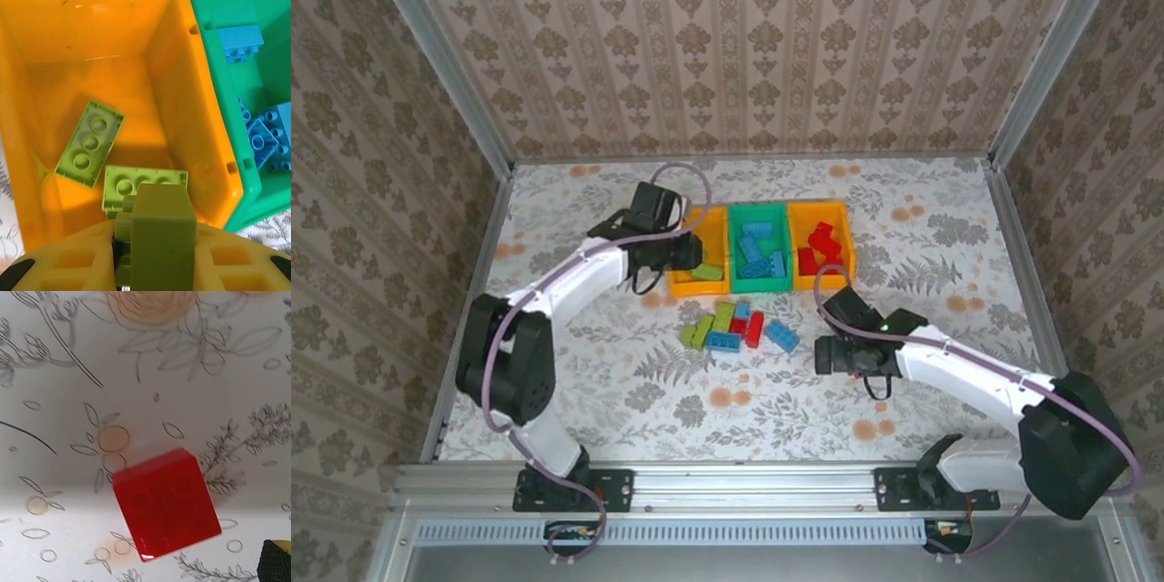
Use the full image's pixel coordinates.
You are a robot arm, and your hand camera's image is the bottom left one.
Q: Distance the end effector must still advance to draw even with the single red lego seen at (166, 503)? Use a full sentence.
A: The fingertips would draw even with the single red lego seen at (166, 503) after a forward move of 25 mm.
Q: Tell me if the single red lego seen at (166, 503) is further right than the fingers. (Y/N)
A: Y
